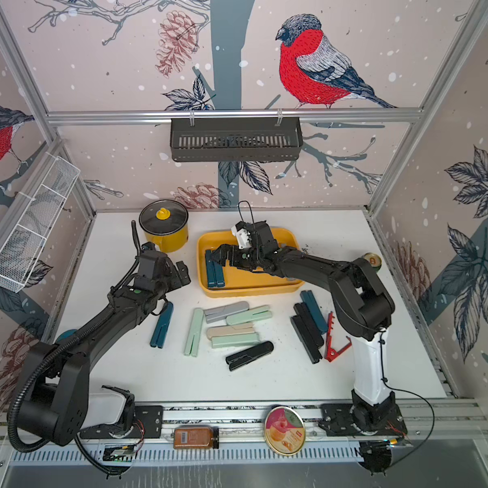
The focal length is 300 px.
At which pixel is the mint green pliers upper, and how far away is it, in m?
(264, 311), 0.923 m
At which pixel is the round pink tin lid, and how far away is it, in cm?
(284, 427), 70.5 cm
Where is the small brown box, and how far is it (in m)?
(186, 436), 0.691 m
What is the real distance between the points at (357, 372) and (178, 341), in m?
0.48
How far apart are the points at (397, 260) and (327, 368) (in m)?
0.54
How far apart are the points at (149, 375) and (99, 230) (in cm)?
61.1
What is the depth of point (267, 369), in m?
0.83
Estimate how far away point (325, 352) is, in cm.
85.7
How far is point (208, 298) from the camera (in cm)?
97.4
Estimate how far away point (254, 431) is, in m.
0.74
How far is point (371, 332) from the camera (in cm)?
55.1
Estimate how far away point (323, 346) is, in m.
0.86
